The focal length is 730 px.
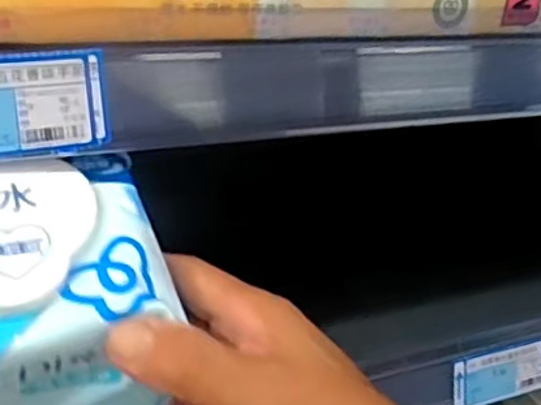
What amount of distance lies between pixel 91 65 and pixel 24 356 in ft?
0.377

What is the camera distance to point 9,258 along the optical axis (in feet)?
0.889

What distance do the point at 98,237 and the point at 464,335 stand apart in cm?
81.1

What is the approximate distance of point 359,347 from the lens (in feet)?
3.674

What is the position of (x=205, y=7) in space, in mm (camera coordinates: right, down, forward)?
(-28, -84, 307)

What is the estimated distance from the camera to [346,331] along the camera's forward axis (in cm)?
112.8

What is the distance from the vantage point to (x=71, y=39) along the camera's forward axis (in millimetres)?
293

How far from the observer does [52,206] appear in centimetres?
29.2

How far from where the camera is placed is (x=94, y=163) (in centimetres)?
32.6

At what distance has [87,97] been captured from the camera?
299 millimetres

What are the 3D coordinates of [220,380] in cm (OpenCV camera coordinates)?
(-1.7, 6.4, 27.0)

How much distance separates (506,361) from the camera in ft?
1.729

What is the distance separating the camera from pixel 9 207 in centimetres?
28.5

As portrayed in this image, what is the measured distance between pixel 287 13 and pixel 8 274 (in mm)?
159

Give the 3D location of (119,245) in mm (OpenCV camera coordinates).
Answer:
(-59, 16, 294)
